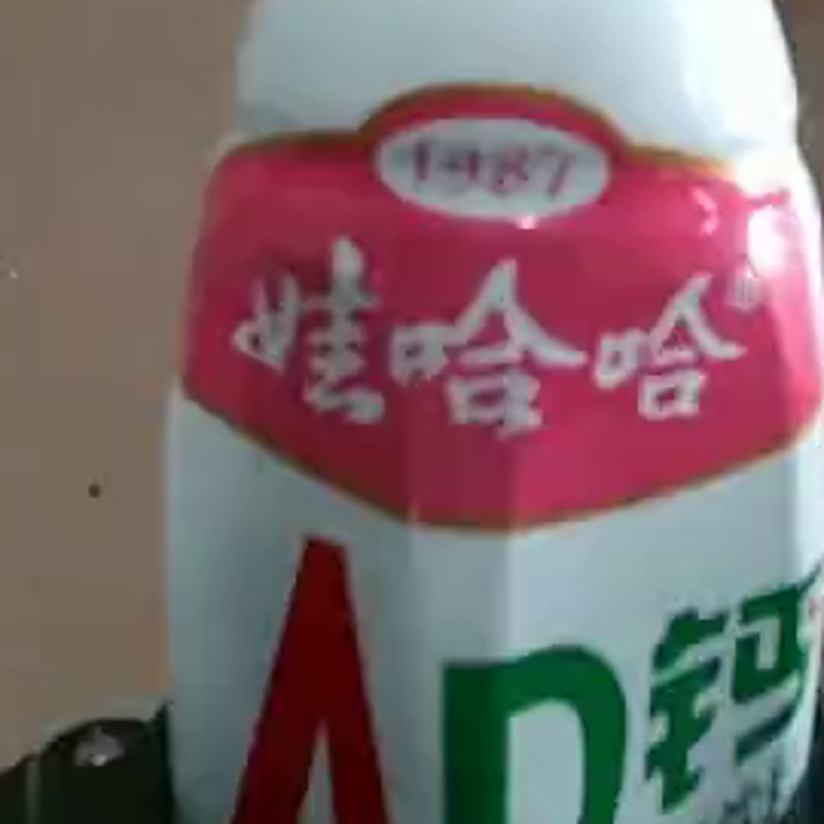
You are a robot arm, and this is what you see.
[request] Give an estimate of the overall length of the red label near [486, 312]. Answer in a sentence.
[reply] A ruler laid along the red label near [486, 312] would read about 45 mm.
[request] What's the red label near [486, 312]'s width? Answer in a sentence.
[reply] The width of the red label near [486, 312] is 28 mm.
